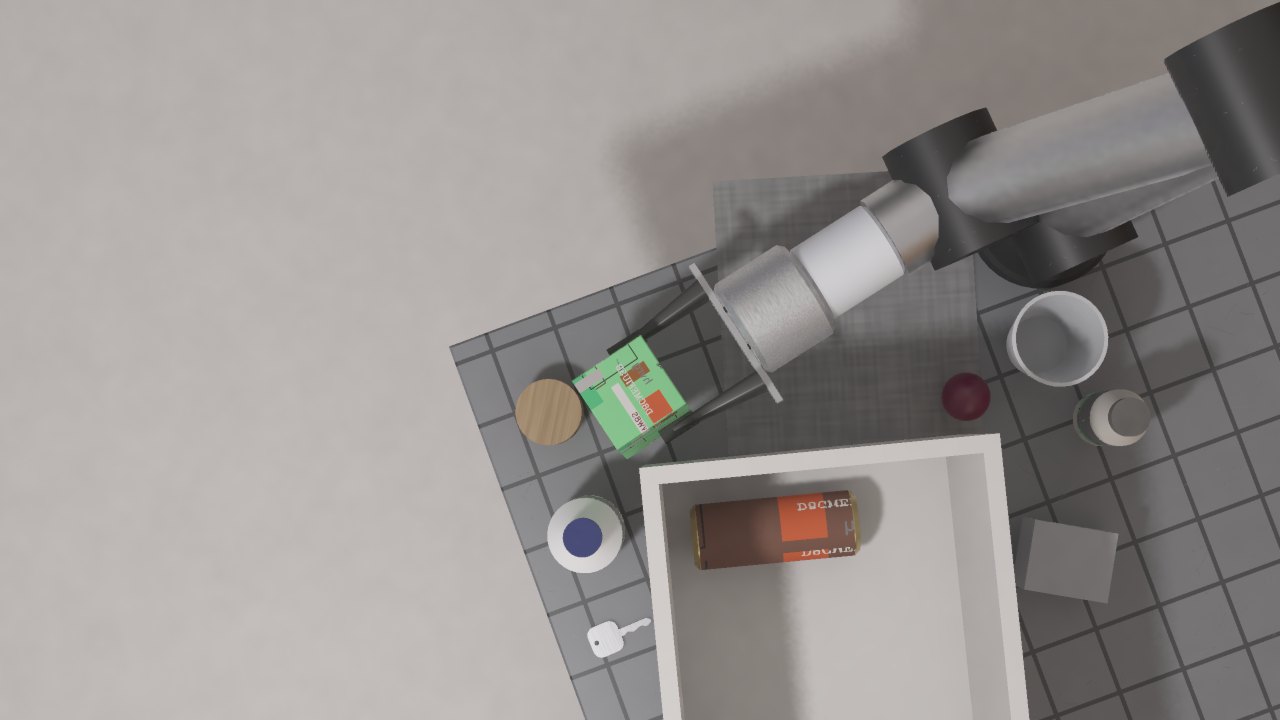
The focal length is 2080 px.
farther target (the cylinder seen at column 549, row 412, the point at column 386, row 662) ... point at column 386, row 662
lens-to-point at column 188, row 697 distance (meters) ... 2.32
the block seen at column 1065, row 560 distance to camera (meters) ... 1.65
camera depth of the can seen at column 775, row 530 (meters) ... 1.66
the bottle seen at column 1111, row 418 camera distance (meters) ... 1.60
